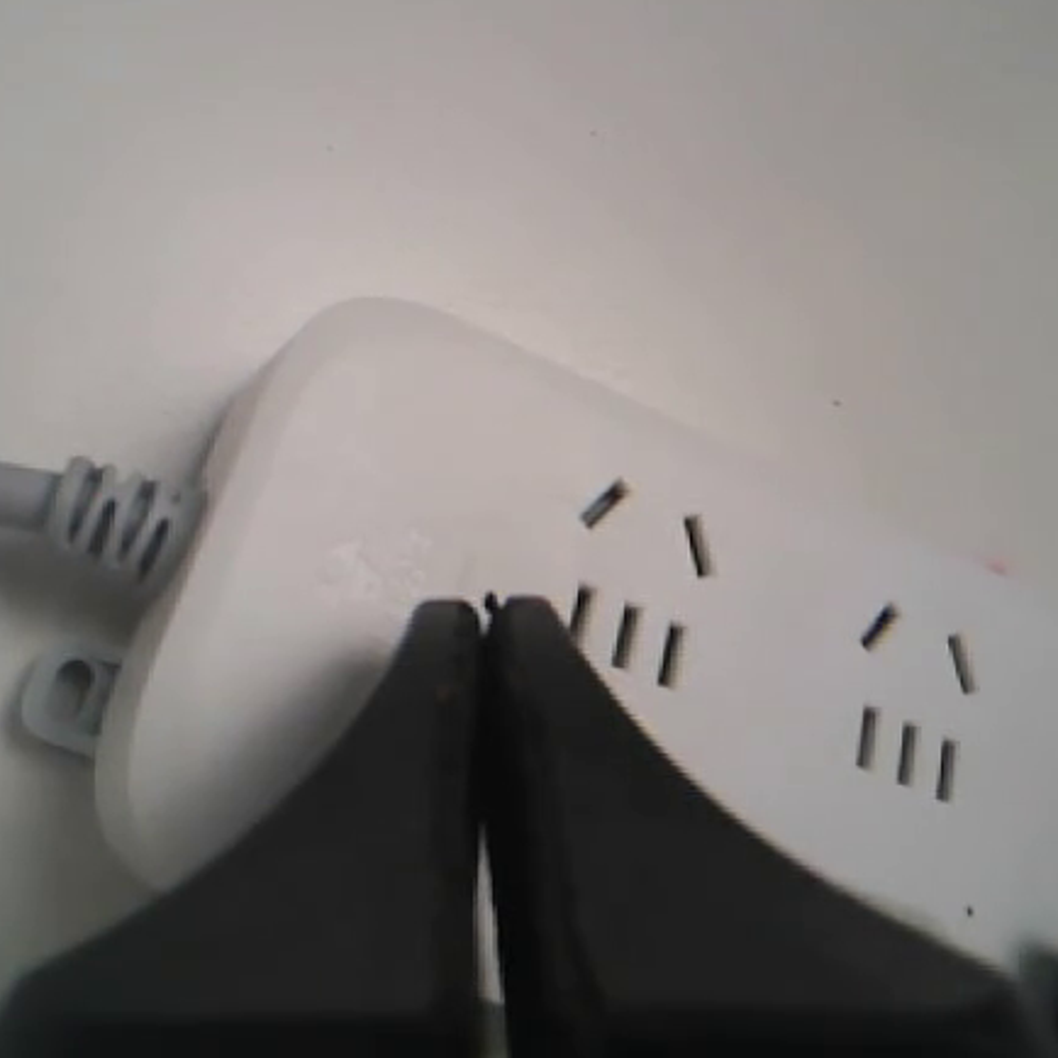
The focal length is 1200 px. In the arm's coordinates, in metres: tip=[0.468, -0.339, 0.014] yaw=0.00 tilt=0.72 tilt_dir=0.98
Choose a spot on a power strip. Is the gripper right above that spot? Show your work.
Power strip: at (995, 771)
Where the gripper would land: (334, 725)
Error right in the image ≈ 0.081 m
Error up in the image ≈ -0.006 m
Image right, in the arm's axes = (cos(yaw), sin(yaw)) = (cos(0.00), sin(0.00)) = (1.000, 0.000)
Image up, in the arm's axes = (-sin(yaw), cos(yaw)) = (0.000, 1.000)
Move = error right × image right + error up × image up = 0.081 × (1.000, 0.000) + (-0.006) × (0.000, 1.000) = (0.081, -0.006) m
Target = tip + move = (0.468, -0.339) + (0.081, -0.006) = (0.549, -0.345) m
Distance to move = √(0.081² + (-0.006)²) = 0.081 m
Lined up (within 0.02 m)? 0.081 ≥ 0.02, so no
